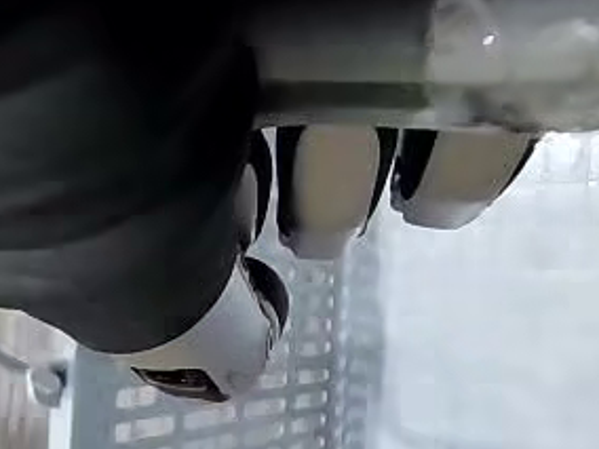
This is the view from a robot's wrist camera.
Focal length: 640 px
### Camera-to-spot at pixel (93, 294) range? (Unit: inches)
2.7

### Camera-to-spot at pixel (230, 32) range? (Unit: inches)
2.6

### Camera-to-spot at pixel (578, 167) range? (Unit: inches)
13.1

